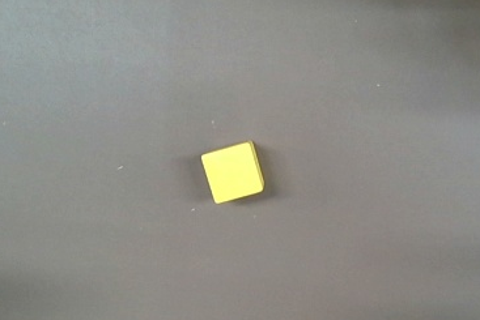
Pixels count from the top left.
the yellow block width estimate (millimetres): 51
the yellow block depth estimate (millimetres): 492
